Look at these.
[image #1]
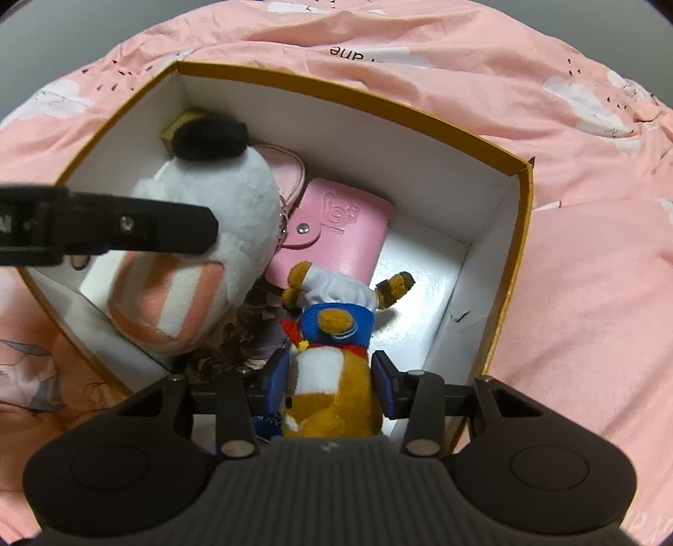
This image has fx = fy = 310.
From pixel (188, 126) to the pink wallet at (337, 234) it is 15.2 cm.
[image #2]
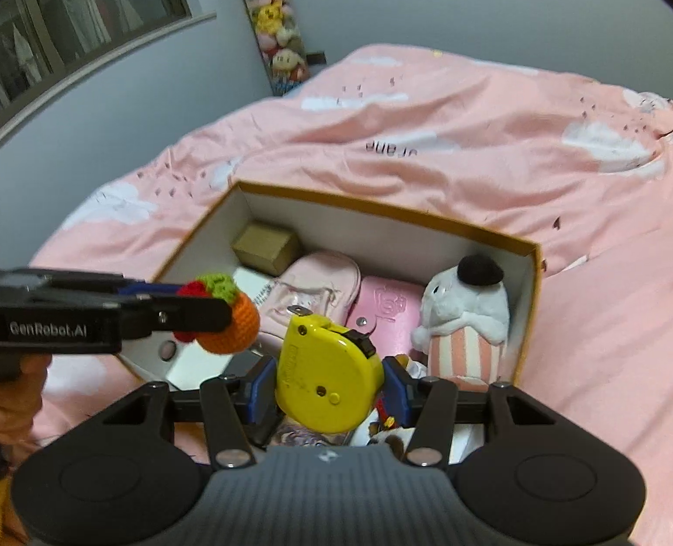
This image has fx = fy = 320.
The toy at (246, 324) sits 17.8 cm from the camera.
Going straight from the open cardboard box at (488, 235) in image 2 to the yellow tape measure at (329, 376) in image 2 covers 17.0 cm.
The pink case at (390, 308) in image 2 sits 30.7 cm from the camera.
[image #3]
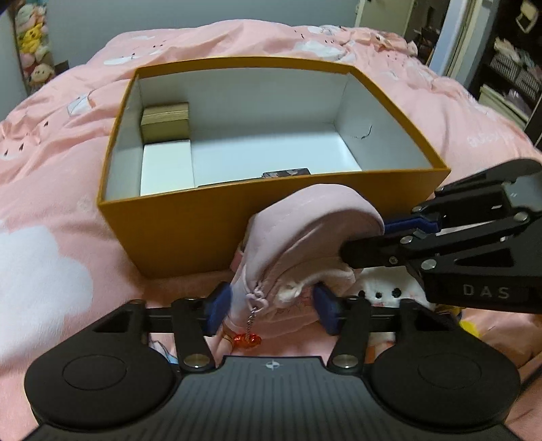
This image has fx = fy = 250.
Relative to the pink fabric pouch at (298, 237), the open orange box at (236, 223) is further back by 5.7 cm.
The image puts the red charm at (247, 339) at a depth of 15.6 cm.
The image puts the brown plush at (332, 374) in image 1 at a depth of 11.8 cm.
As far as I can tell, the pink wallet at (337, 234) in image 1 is 24.6 cm from the camera.
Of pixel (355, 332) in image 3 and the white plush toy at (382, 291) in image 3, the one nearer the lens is pixel (355, 332) in image 3.
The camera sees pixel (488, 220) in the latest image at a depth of 11.1 cm.
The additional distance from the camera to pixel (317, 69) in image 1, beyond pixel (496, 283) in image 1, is 18.4 cm.
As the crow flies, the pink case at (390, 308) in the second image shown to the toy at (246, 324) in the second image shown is 16.5 cm.
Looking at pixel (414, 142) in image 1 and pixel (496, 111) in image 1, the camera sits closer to pixel (414, 142) in image 1.
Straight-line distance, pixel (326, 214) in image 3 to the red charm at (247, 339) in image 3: 9.9 cm.
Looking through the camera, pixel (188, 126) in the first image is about 11.2 cm away.
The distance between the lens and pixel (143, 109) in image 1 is 20.5 cm.
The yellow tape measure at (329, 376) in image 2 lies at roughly 11.8 cm from the camera.
